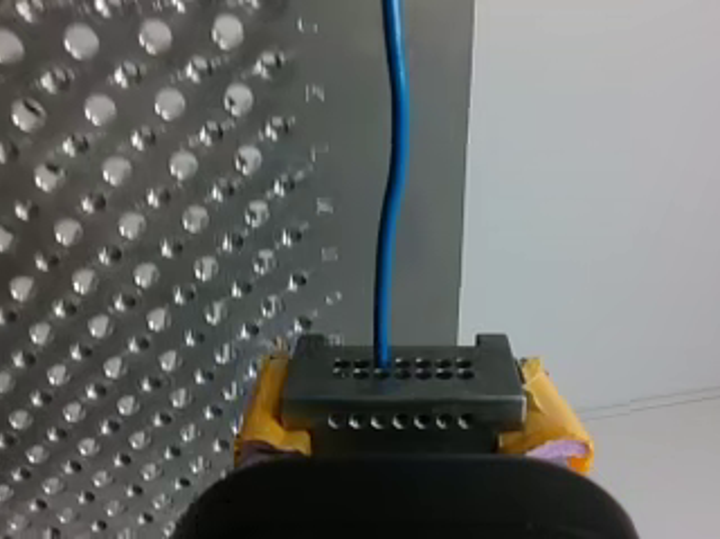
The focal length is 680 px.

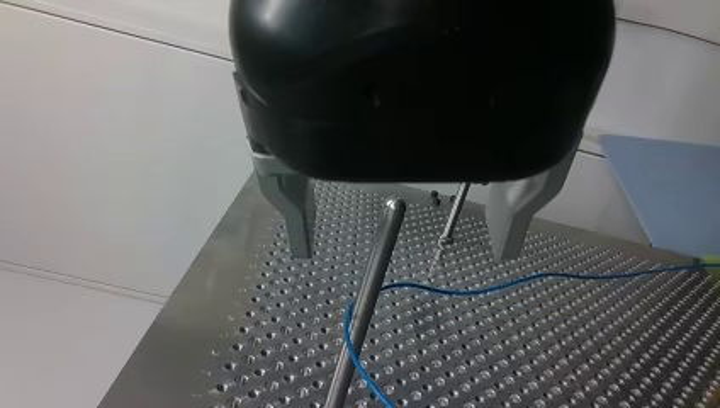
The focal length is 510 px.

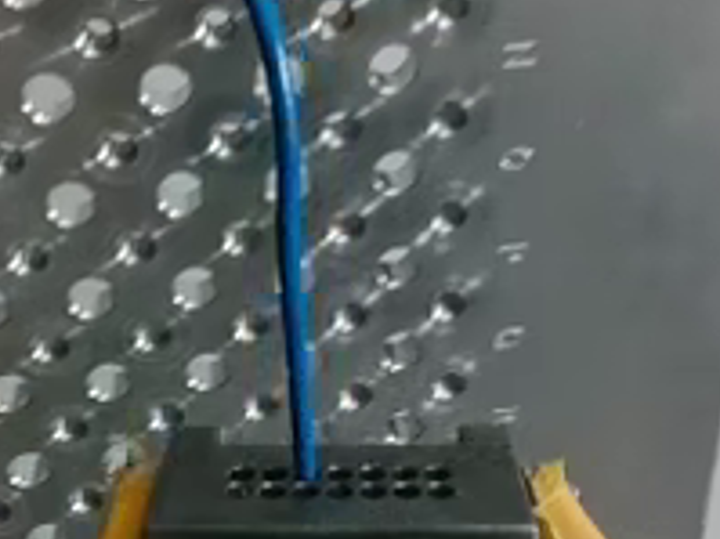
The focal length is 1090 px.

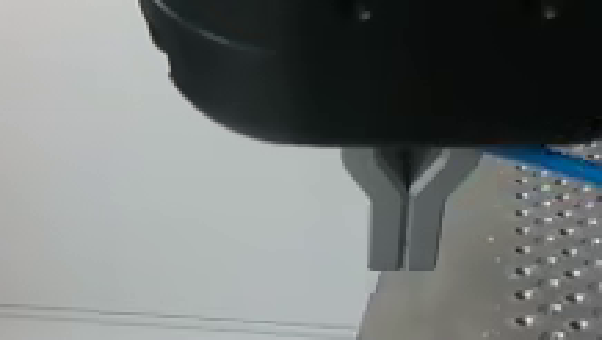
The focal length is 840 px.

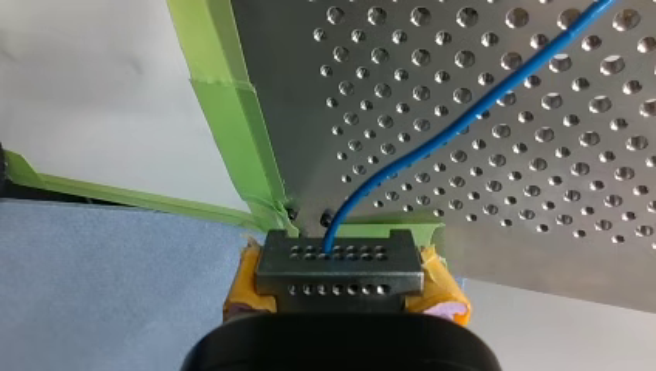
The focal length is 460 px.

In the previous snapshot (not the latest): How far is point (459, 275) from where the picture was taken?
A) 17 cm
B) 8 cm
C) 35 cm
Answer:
C
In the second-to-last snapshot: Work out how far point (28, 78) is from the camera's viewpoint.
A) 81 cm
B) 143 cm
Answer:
B
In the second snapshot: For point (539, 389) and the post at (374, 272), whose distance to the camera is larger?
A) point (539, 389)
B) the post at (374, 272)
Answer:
A
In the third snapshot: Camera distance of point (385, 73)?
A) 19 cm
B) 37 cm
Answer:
A
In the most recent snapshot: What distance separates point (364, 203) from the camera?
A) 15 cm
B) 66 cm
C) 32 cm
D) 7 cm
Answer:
C
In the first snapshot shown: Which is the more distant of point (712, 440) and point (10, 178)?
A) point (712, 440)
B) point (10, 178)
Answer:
A
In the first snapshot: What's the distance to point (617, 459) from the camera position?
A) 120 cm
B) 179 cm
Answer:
A
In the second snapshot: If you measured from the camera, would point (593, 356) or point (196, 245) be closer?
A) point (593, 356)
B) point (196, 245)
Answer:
A
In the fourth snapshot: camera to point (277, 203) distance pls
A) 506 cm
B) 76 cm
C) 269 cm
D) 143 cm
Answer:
D
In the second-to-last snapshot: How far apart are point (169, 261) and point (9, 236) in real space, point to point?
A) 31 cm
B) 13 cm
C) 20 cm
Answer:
A
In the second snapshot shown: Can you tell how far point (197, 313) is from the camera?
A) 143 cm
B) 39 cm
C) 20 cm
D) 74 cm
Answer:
B
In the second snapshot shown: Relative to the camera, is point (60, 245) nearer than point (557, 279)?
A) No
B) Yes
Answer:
A
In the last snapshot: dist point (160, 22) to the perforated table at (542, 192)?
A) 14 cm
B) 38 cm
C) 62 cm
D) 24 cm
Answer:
D
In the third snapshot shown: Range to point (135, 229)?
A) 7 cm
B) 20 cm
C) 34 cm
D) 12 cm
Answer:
B
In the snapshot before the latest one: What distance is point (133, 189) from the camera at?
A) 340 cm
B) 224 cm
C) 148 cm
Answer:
C
